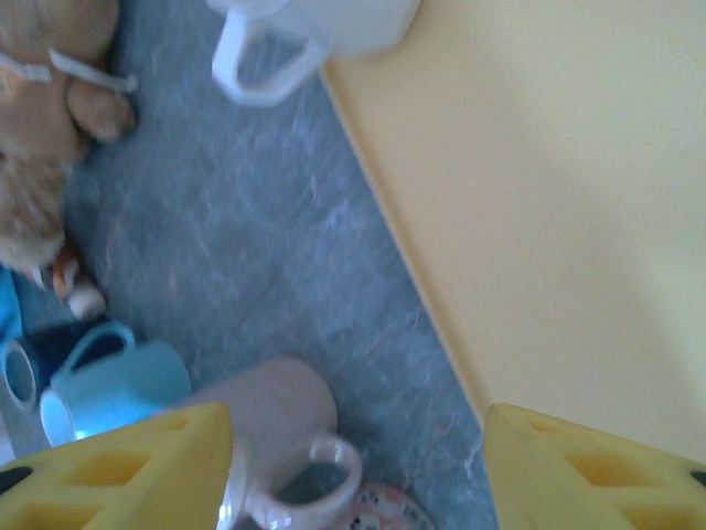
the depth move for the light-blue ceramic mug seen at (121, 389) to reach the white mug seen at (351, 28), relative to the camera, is closer
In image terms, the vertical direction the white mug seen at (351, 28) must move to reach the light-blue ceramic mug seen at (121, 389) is down.
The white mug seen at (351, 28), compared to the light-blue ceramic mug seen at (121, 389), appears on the right side in the image.
